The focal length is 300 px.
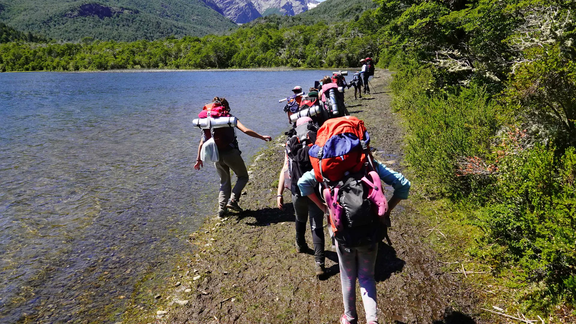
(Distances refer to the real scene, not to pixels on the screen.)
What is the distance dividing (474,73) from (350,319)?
9.11 metres

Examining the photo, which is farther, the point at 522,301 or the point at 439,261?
the point at 439,261

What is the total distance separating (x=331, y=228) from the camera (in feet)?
9.24

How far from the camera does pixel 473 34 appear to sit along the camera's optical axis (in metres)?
9.66

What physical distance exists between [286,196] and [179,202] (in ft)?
8.57

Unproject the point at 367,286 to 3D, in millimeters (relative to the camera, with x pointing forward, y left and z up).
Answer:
(2838, -743, -1162)

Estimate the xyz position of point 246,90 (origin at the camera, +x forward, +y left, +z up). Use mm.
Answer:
(33156, 4548, 7799)

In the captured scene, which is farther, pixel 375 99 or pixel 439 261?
pixel 375 99

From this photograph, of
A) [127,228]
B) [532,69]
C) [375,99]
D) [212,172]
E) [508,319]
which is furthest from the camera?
[375,99]

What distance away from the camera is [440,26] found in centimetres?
1105

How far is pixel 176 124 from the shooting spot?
1706cm

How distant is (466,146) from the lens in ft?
17.9

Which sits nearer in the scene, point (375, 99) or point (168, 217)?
point (168, 217)

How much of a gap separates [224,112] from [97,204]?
14.1 feet

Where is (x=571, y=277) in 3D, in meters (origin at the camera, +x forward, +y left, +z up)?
(2.74, -2.57, -1.05)

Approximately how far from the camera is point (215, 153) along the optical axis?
571cm

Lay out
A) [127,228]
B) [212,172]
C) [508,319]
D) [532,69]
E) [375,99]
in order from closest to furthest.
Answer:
[508,319], [532,69], [127,228], [212,172], [375,99]

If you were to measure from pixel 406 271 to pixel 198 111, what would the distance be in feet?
62.5

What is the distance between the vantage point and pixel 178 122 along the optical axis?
691 inches

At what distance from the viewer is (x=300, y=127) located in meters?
3.89

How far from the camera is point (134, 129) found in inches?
634

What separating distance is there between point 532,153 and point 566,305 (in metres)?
1.64

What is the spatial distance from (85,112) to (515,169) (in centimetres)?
2539
